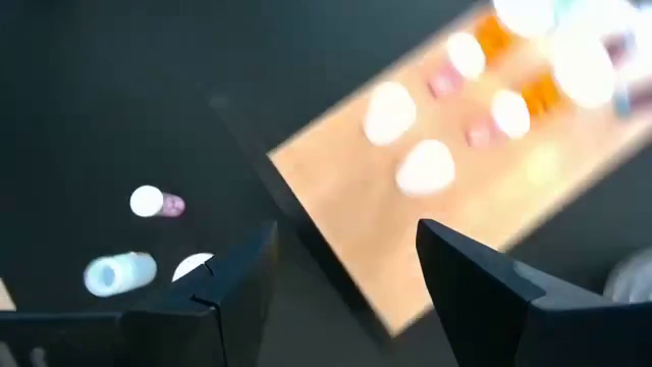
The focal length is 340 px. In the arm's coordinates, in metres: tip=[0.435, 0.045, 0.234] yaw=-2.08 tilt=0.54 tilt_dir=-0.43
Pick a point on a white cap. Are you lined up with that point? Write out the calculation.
White cap: pixel (146, 202)
Going straight down, the gripper lands at: (345, 243)
Gap right in the image ≈ -0.169 m
Gap up in the image ≈ 0.033 m
Image right, in the arm's axes = (cos(yaw), sin(yaw)) = (cos(-2.08), sin(-2.08)) = (-0.487, -0.873)
Image up, in the arm's axes = (-sin(yaw), cos(yaw)) = (0.873, -0.487)
Move = gap right · image right + gap up · image up = -0.169 · (-0.487, -0.873) + 0.033 · (0.873, -0.487) = (0.111, 0.131) m
New position = tip + move = (0.435, 0.045) + (0.111, 0.131) = (0.546, 0.176) m
Length of the move = √(0.111² + 0.131²) = 0.172 m
Lined up (within 0.02 m)? 0.172 ≥ 0.02, so no
